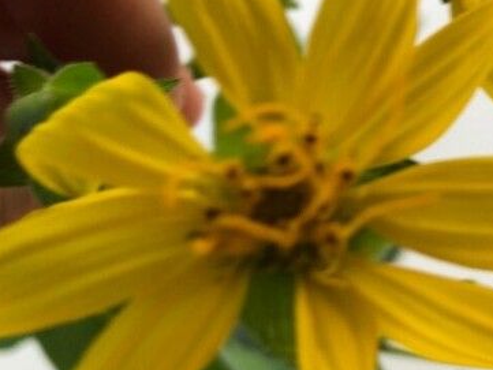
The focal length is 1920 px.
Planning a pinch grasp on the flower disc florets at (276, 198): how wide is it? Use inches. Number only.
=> 0.5
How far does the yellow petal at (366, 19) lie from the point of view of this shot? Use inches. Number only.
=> 5.5
